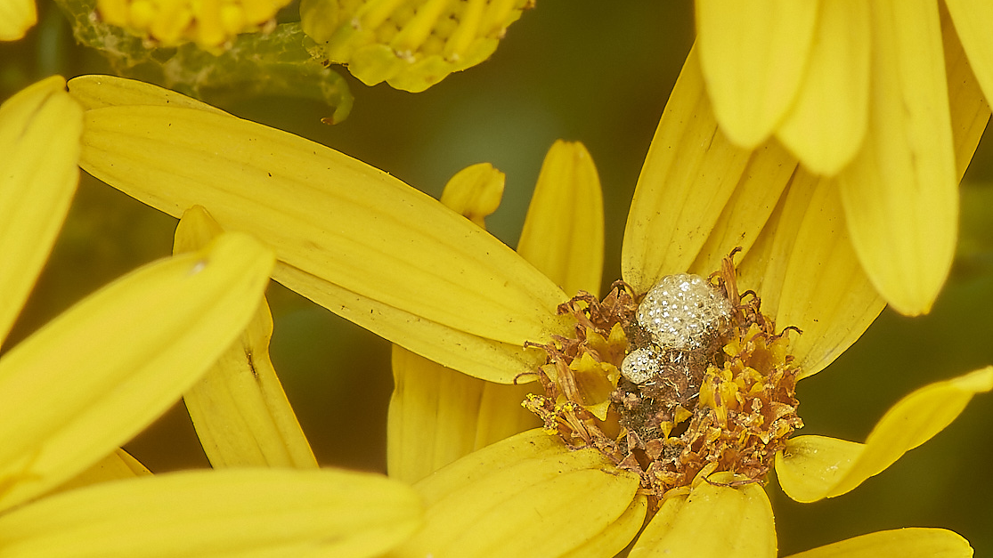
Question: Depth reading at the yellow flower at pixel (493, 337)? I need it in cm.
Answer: About 6 cm.

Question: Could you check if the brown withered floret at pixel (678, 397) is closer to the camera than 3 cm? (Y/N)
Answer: N.

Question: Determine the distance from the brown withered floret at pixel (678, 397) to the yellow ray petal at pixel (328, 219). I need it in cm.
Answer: About 1 cm.

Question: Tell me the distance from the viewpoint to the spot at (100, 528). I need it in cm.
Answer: About 6 cm.

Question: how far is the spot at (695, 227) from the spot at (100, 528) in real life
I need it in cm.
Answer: About 2 cm.

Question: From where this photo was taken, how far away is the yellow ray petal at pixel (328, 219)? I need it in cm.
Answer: About 6 cm.

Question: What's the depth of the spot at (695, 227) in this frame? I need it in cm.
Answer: About 7 cm.

